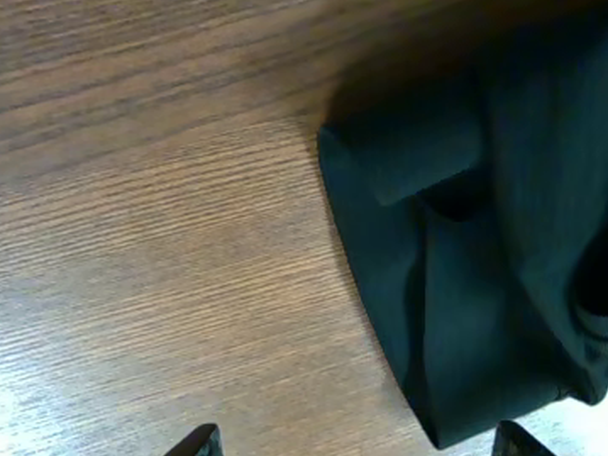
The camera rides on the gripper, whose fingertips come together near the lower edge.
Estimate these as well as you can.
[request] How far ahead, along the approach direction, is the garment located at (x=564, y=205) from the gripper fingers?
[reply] around 4.8 in
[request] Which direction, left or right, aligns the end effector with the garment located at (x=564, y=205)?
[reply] right
